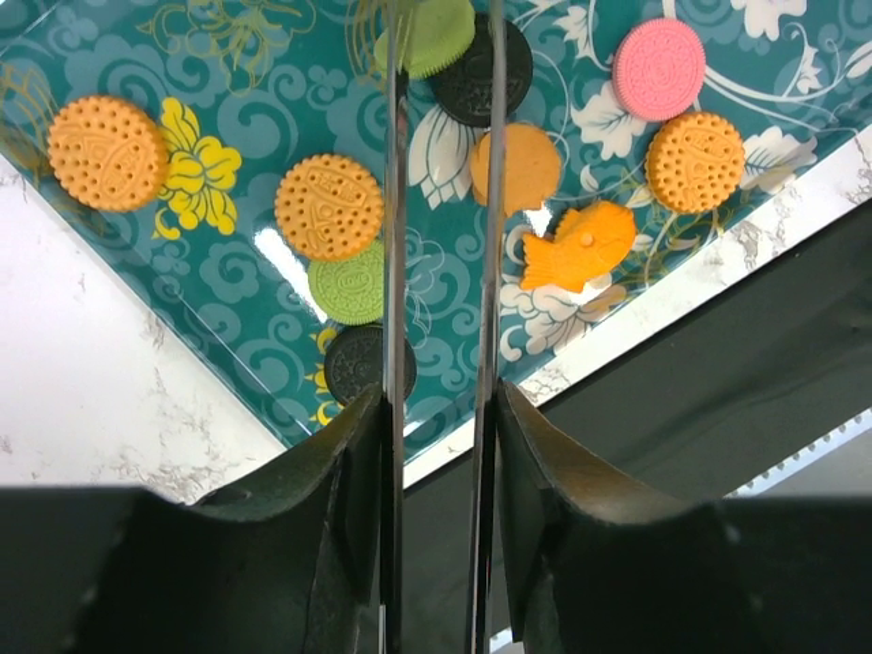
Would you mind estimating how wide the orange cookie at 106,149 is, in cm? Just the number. 4.7
